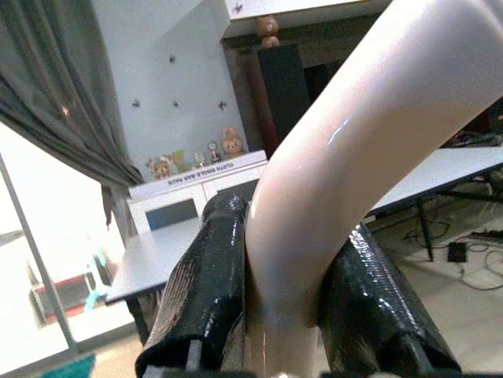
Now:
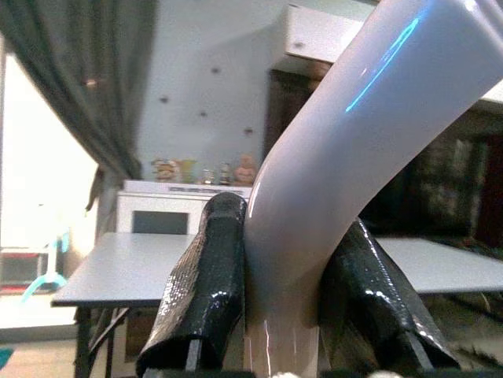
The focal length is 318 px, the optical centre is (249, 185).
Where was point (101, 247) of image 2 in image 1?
[130, 250]
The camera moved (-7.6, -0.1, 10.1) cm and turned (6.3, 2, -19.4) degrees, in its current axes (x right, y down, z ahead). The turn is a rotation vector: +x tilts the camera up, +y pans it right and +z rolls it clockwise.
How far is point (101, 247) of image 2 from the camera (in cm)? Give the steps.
Match in image 1: (130, 250)
Lens distortion: small
Corrected for the turn = (130, 250) rotated by (-6.3, -2, 19.4) degrees = (93, 241)
Shift in x = 93 - 101 = -8 px, too small to triangulate
Depth by eye ≈ 94.4 cm
